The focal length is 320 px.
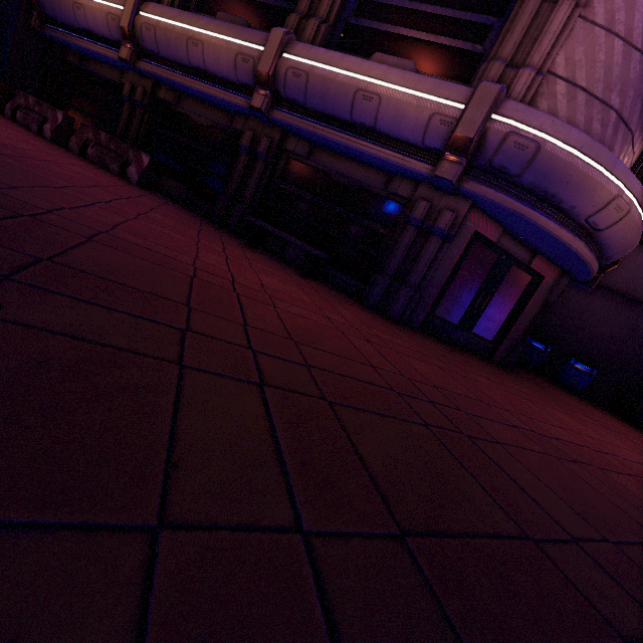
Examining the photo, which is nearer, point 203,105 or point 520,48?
point 520,48

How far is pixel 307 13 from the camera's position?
26.1 ft

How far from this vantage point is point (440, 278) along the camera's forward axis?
7316mm

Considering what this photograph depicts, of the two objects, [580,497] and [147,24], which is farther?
[147,24]

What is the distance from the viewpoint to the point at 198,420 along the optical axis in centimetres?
131

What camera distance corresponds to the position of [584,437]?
15.9 ft

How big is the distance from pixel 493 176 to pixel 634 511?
5.68 m

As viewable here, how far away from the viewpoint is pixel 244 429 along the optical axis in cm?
139

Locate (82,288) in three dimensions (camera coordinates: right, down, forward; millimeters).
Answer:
(-1405, -192, 1894)

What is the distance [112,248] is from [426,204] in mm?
6035

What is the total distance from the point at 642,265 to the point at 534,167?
10319 millimetres

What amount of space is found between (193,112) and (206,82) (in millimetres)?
1417

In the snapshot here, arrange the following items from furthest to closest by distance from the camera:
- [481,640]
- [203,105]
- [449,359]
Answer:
1. [203,105]
2. [449,359]
3. [481,640]

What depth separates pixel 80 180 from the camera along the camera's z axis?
17.7 feet

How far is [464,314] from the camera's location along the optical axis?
8.05 metres

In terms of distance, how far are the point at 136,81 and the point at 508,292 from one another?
1266cm

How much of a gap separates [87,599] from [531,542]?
6.16 ft

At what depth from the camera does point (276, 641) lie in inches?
29.3

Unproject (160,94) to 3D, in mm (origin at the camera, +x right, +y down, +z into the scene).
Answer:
(-4945, -6948, 9859)

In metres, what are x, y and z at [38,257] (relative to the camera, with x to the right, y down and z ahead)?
(-1.76, -0.40, 2.00)

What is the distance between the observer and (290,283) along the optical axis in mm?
5492

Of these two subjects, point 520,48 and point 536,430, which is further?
point 520,48

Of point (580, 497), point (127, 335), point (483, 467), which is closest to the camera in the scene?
point (127, 335)
